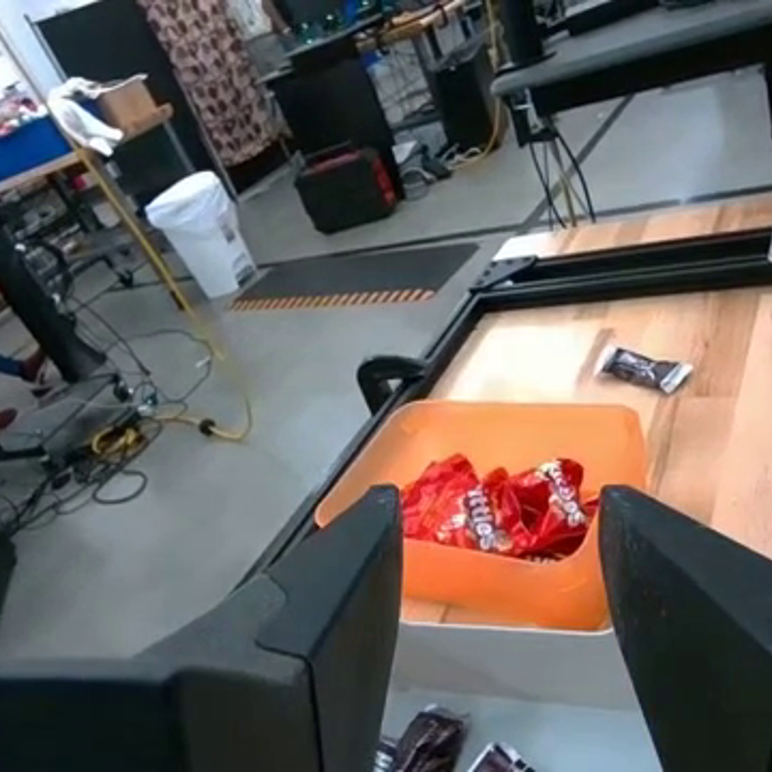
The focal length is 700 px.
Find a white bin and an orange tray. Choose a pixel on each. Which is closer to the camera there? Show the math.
White bin: pixel (191, 213), depth ≈ 382.6 cm
Orange tray: pixel (511, 436), depth ≈ 47.7 cm
Comparison: 47.7 < 382.6
Closer to the camera: orange tray
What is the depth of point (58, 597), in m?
2.219
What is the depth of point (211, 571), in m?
2.051
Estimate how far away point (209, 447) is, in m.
2.697
